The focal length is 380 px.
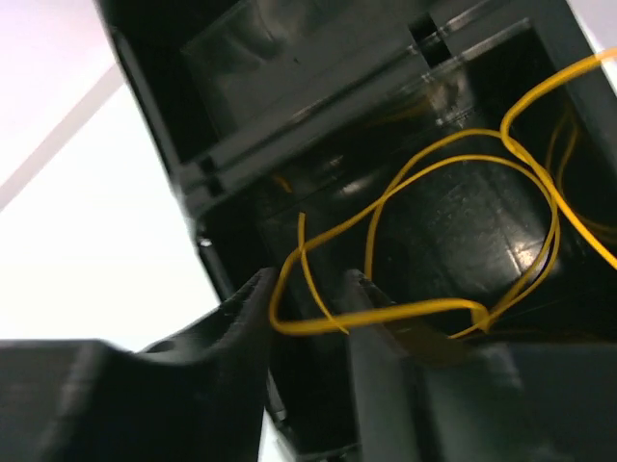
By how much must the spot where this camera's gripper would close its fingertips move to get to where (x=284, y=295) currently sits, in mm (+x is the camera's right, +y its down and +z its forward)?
(-15, 19, 69)

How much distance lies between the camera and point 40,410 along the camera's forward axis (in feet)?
0.101

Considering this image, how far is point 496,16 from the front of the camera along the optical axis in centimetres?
10.7

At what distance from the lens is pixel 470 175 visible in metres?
0.181

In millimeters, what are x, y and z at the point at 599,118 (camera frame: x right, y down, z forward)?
(78, -31, 101)

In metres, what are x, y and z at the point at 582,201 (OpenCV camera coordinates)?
(0.095, -0.011, 0.131)

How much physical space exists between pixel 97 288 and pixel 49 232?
0.063 meters

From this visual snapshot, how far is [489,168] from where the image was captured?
0.178m

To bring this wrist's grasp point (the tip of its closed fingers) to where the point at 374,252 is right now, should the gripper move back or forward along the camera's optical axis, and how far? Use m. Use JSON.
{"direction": "forward", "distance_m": 0.050}

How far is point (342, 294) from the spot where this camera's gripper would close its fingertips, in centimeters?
6.2

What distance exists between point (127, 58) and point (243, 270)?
0.130m

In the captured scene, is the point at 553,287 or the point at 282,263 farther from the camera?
the point at 282,263

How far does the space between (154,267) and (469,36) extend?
0.744 feet

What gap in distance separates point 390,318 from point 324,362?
12.8 centimetres

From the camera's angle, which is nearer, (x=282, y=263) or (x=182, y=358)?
(x=182, y=358)

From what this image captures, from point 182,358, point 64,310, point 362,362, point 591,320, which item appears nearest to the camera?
point 182,358

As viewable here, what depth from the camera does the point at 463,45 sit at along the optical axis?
11.1cm

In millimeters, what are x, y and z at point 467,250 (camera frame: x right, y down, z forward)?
(76, 8, 184)

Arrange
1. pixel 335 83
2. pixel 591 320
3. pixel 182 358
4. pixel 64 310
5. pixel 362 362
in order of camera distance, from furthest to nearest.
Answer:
pixel 64 310, pixel 591 320, pixel 335 83, pixel 362 362, pixel 182 358

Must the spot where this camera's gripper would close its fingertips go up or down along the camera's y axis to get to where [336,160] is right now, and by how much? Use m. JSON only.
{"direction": "up", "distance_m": 0.049}

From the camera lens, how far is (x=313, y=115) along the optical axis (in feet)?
0.421

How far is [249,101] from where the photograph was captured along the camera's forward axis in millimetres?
221

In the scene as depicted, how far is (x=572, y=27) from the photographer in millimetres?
101

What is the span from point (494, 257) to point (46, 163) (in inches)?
12.48

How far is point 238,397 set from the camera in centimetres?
7.2

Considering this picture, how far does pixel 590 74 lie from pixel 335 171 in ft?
0.341

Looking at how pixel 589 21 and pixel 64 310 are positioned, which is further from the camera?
pixel 64 310
